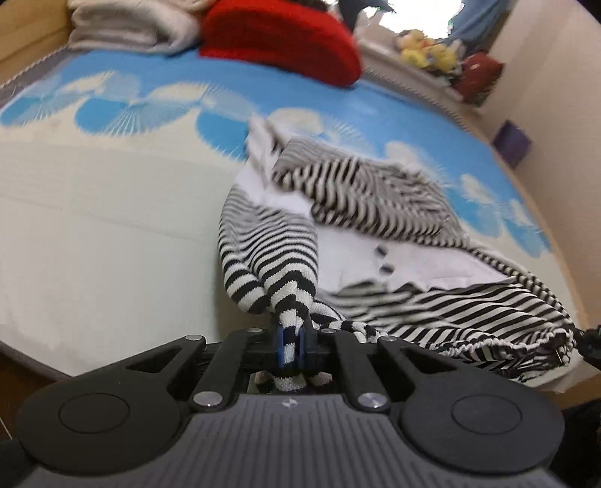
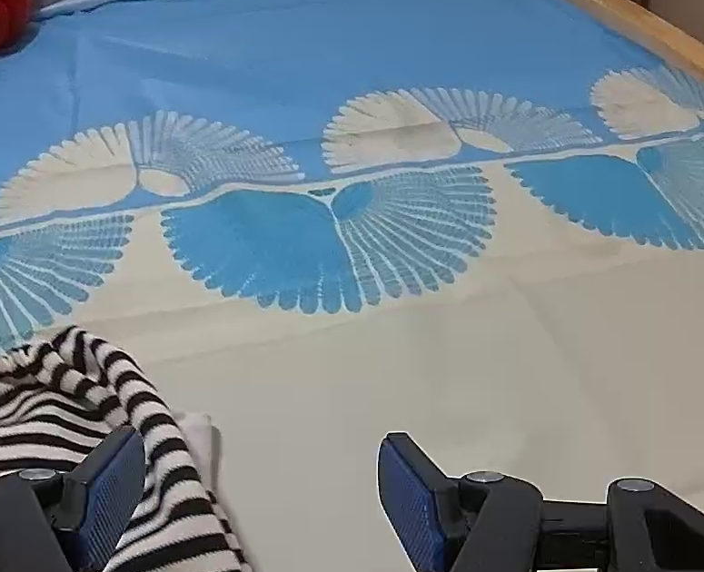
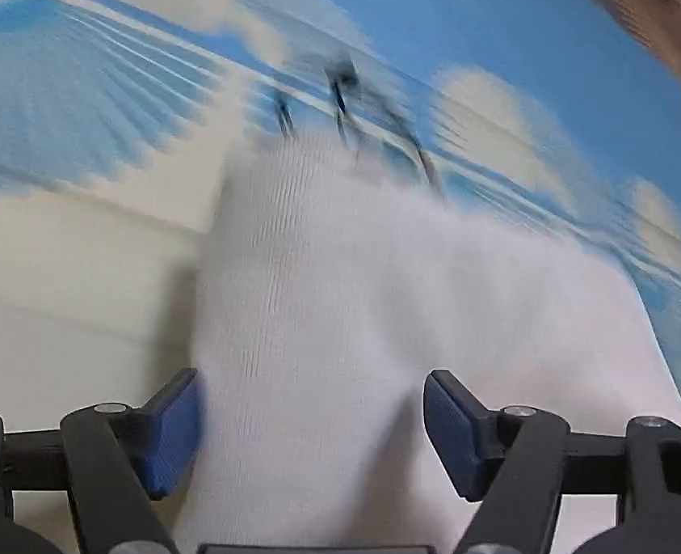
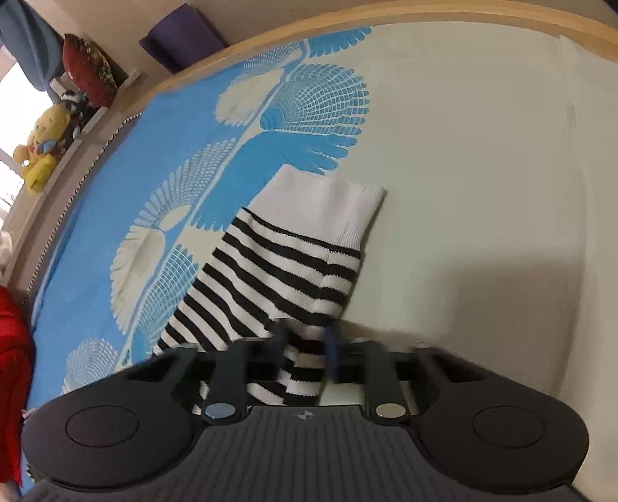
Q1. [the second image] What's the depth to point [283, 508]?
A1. About 325 millimeters.

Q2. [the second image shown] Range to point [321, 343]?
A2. 413 millimeters or so.

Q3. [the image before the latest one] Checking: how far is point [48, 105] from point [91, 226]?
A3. Roughly 68 millimeters in a straight line.

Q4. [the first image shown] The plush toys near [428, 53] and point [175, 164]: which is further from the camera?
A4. The plush toys near [428, 53] is the more distant one.

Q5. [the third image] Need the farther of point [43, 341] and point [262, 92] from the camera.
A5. Probably point [262, 92].

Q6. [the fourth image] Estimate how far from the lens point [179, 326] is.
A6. 192 millimeters or so.

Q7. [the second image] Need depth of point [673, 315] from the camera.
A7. About 439 millimeters.

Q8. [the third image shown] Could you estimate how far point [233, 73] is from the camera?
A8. 340 millimeters.

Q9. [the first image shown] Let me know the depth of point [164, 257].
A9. Roughly 322 millimeters.

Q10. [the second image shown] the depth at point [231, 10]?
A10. Close to 893 millimeters.

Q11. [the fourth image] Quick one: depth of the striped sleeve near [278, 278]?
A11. It's 168 millimeters away.

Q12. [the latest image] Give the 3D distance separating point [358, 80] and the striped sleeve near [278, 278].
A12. Roughly 225 millimeters in a straight line.

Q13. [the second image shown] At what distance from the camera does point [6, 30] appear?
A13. Maybe 796 millimeters.

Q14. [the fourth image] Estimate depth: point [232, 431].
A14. Depth: 50 millimeters.

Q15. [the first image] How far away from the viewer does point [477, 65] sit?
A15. I'd say 1118 millimeters.

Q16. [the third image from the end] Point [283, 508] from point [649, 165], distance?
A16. Around 466 millimeters, point to point.

